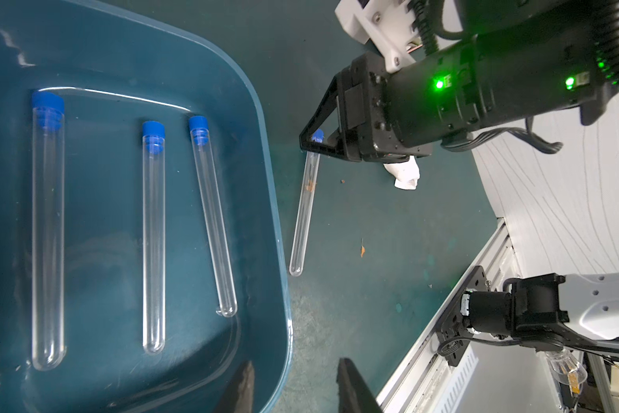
In which direction, right or left, would the test tube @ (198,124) travel across the frame if it were brought toward the middle? right
Which vertical edge of the frame is the closest one to the test tube, right or left? left
